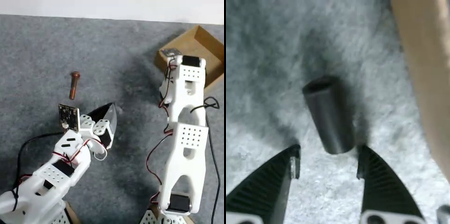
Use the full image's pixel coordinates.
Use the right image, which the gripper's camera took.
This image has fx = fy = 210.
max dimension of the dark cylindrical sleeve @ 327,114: 4 centimetres.
